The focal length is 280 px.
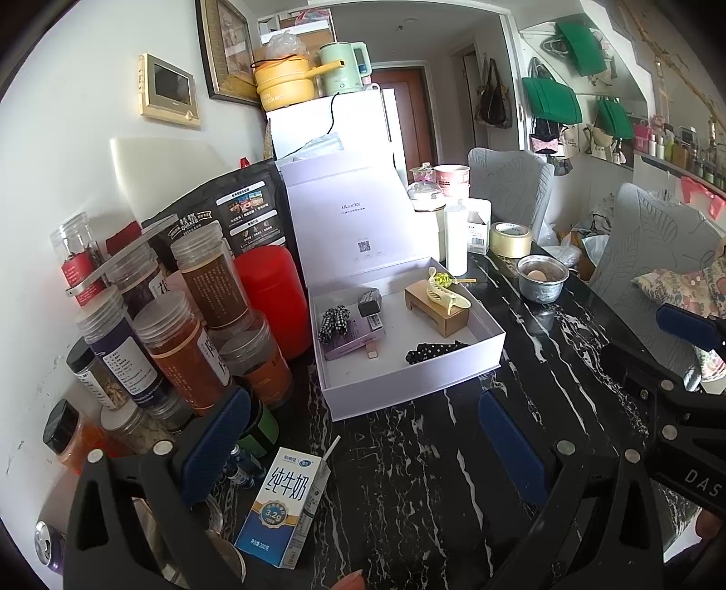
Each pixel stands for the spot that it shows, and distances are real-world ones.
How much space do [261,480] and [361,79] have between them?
4.157ft

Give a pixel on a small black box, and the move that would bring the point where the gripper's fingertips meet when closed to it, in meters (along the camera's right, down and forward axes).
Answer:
[370,302], offset (0.012, -0.041, 0.235)

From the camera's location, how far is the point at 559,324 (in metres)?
0.357

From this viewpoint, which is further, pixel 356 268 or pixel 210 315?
pixel 356 268

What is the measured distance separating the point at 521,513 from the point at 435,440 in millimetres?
126

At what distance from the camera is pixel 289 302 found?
36.1 centimetres

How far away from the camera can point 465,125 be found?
2.495 m

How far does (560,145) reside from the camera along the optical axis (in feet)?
4.425

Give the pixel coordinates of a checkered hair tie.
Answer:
[334,320]

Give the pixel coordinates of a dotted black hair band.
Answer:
(431, 352)

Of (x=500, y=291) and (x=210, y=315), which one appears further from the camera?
(x=500, y=291)

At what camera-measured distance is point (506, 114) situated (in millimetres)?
1543

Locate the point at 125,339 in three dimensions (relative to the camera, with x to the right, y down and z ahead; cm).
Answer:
(-20.7, 2.8, 17.9)

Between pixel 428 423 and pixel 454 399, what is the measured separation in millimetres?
44

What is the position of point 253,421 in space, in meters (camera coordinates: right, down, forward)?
(-0.111, 0.117, 0.254)

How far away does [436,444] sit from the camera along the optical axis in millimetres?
260

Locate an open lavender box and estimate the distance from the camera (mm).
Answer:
(454,363), 297 mm

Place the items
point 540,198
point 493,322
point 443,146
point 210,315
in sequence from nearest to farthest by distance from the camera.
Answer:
point 210,315 < point 493,322 < point 540,198 < point 443,146

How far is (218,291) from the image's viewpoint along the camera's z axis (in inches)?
10.12

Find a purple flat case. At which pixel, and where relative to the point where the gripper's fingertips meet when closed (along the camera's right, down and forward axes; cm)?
[354,341], offset (-0.9, 1.1, 24.3)

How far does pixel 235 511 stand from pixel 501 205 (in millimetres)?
964

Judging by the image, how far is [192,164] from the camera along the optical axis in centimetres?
47.1

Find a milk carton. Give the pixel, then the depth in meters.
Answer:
[284, 508], 0.190 meters
